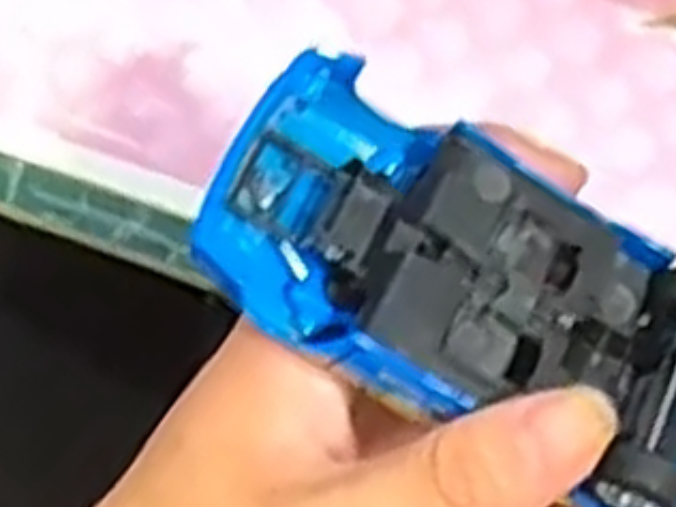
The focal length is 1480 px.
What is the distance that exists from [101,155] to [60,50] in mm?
32

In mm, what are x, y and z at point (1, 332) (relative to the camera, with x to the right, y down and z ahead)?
(-114, 27, 502)

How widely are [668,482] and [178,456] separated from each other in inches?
3.83

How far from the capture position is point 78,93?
408 millimetres

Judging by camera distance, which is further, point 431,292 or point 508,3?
point 508,3

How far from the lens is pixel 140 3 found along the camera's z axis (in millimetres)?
410

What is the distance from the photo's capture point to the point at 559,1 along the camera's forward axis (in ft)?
1.321

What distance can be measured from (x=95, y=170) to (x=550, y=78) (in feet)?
0.412

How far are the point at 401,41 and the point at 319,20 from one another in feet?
0.075

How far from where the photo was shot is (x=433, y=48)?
0.403 m

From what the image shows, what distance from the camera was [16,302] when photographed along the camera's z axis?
1.638ft

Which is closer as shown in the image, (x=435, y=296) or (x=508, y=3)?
(x=435, y=296)

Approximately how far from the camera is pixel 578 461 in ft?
0.870

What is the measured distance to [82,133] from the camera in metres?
0.406

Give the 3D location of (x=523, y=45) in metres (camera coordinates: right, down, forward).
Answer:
(0.050, -0.056, 0.402)

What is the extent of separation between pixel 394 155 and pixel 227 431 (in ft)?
0.220

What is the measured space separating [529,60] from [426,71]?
2.8cm

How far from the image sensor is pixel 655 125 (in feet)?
1.303

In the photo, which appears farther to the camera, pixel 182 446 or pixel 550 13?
pixel 550 13

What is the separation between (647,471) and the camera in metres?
0.282

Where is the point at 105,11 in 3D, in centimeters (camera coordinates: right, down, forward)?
(-6.4, -6.7, 41.1)
